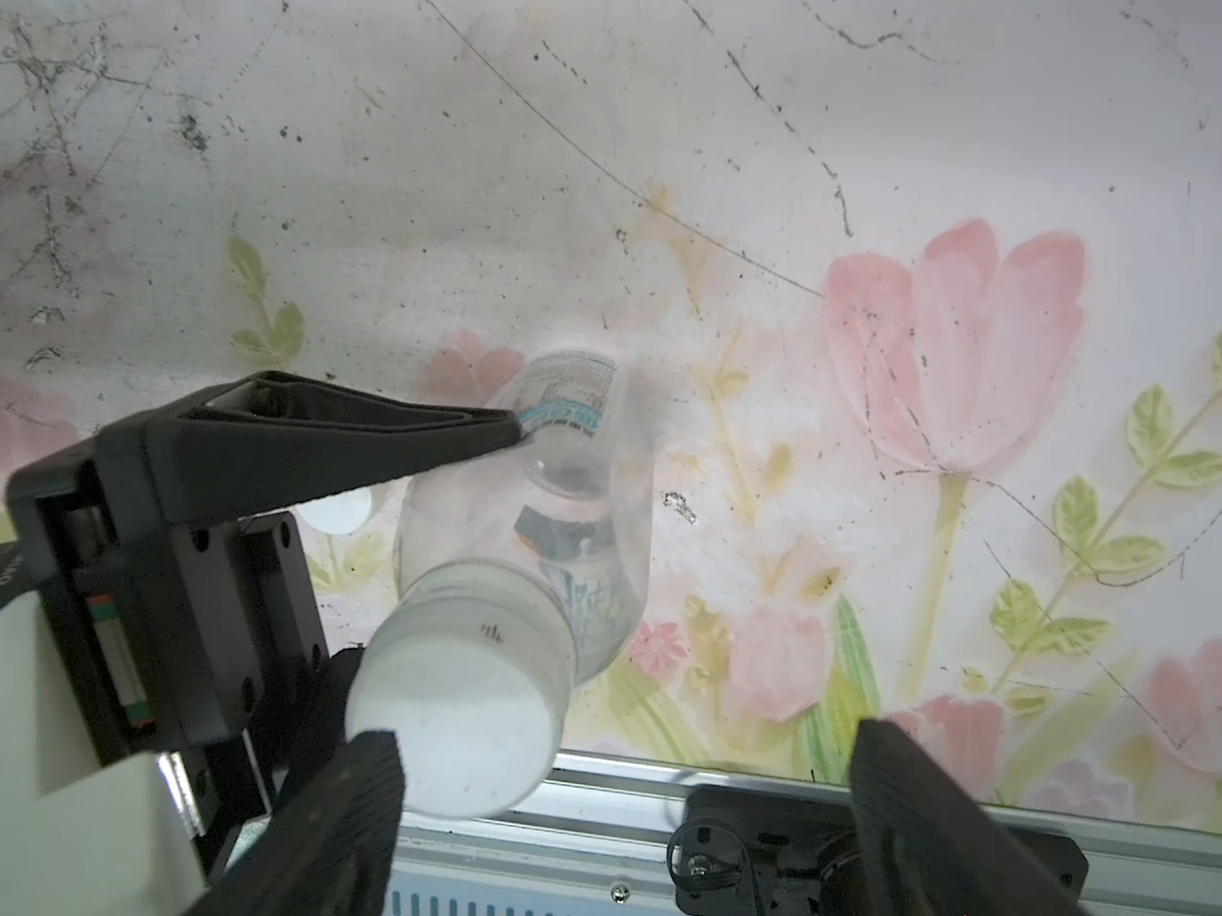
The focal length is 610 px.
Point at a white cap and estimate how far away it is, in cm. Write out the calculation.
Pixel: (468, 659)
Edges: (363, 657), (563, 720)
Span in the image = √((563 − 363)² + (720 − 657)²) = 210 px
Actual span ≈ 3.8 cm
Distance = focal length × actual span ÷ span in the image = 610 × 3.8 ÷ 210 = 11.0 cm
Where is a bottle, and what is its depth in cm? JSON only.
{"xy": [522, 549], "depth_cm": 13.4}
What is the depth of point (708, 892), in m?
0.324
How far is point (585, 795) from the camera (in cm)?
32.6
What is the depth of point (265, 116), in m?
0.249
